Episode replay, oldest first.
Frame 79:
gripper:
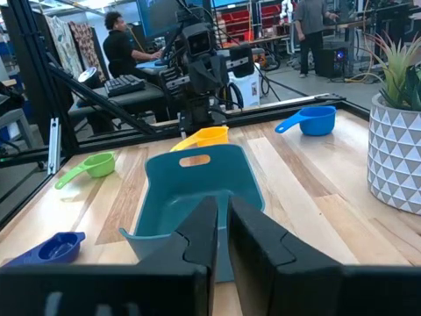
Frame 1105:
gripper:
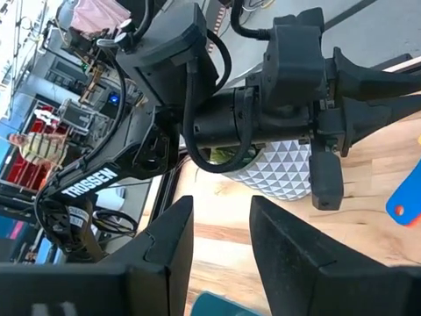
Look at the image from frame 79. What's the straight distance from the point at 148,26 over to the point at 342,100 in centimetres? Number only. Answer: 108.1
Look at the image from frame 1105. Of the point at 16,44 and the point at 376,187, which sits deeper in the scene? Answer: point at 16,44
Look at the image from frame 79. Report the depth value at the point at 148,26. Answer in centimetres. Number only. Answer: 143.7
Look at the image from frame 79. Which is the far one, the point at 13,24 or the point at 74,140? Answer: point at 74,140
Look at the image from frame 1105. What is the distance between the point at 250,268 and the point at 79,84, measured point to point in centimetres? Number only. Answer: 553.8
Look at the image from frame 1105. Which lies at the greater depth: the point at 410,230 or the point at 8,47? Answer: point at 8,47
